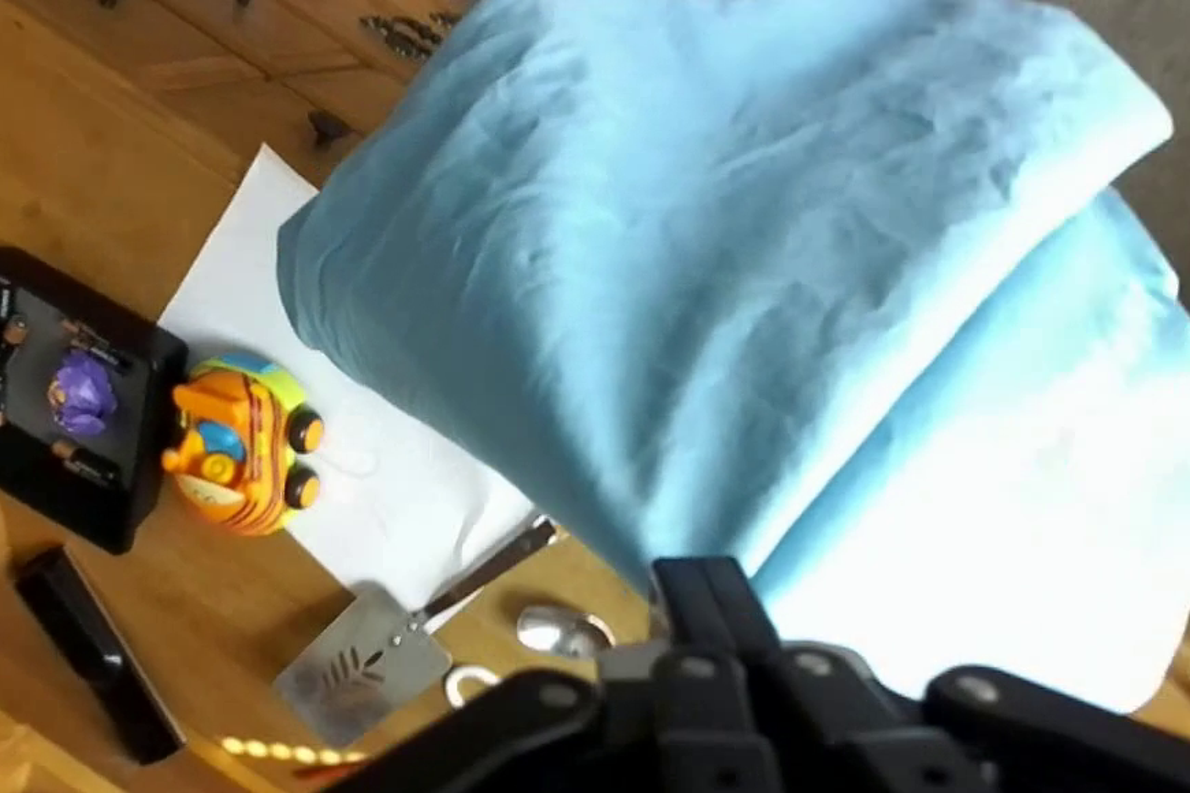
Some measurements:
Confirm or deny: the toy car is wider than 0.05m. Return a boolean.
true
Depth estimate for the spatula, please. Measure in metres. Reply in plain English.
The z-distance from the camera to the spatula is 0.710m.
what's the real distance the toy car at pixel column 237, row 447 to the spatula at pixel column 364, row 666
Measure in metres. Reply in plain English.
Between the toy car and the spatula, the distance is 0.186m.
